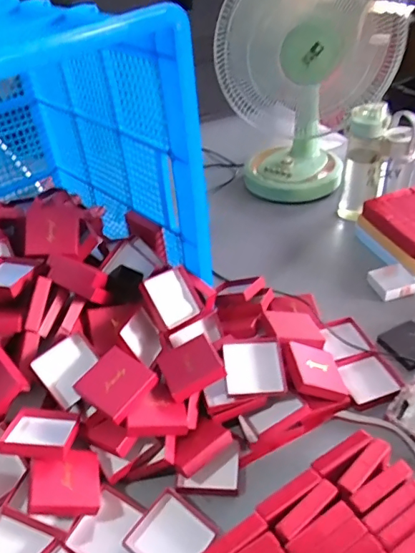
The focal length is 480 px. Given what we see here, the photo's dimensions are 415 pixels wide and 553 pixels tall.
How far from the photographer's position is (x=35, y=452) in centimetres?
63.0

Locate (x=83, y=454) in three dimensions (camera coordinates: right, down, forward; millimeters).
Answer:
(-179, 257, 673)

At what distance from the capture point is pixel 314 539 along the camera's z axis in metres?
0.54

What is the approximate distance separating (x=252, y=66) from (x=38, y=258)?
667 mm

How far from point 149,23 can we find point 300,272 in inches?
26.50

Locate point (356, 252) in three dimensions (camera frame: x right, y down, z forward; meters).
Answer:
(0.352, -0.056, 1.142)

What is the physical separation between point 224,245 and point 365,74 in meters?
0.52

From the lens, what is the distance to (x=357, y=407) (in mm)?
773

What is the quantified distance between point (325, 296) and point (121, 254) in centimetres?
46.6

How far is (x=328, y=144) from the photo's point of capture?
164.6cm

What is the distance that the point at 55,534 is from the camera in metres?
0.60

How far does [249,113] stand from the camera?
1.27 m

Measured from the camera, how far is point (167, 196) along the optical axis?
82.4 cm

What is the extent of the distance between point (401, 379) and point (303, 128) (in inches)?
28.23

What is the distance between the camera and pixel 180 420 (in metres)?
0.71

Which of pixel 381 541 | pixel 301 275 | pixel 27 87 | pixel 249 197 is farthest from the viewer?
pixel 249 197

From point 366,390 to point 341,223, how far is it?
54.0 cm

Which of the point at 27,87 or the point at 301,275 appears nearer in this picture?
the point at 27,87

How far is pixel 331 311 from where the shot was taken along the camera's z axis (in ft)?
3.45

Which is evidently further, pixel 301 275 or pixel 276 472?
pixel 301 275

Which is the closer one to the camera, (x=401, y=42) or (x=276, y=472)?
(x=276, y=472)

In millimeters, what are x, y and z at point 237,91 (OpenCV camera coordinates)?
(74, -456, 1203)

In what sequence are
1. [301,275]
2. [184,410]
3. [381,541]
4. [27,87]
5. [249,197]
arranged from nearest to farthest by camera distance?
[381,541], [184,410], [27,87], [301,275], [249,197]
